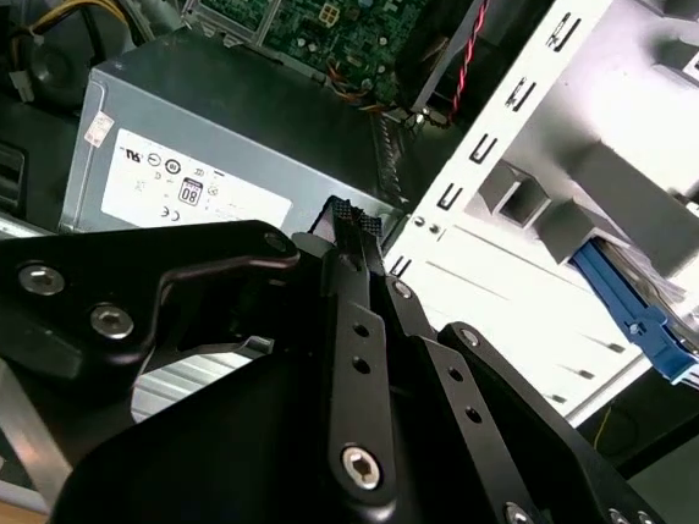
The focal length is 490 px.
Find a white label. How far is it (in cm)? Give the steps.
Location: (102, 125)
Opposite edges: (90, 143), (107, 115)
Size in pixels = √((107 − 90)² + (143 − 115)²) = 33 px
True size ≈ 1.4 cm
Distance = focal length × true size / size in pixels = 490 × 1.4 / 33 = 20.8 cm
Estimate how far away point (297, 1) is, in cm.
29.0
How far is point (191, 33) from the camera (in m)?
0.277
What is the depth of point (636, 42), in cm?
30.3
